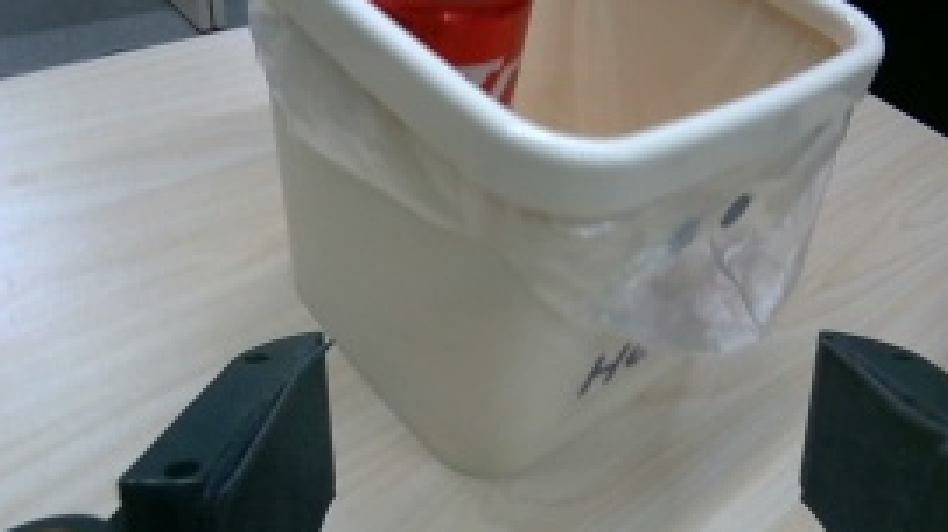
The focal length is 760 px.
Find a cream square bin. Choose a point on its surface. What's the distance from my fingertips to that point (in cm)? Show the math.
Where the fingertips would meet: at (579, 383), depth ≈ 11.4 cm
Cream square bin: at (512, 236), depth ≈ 18.5 cm
Ahead = object depth − fingertip depth = 18.5 − 11.4 = 7.1 cm
Right of the fingertips ≈ -1.0 cm
Down from the fingertips ≈ -3.1 cm
Straight-line distance = √(ahead² + right² + down²) = √(7.1² + (-1.0)² + (-3.1)²) = 7.8 cm
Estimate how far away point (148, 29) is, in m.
1.590
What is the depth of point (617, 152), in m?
0.168
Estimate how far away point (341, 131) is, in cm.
21.0
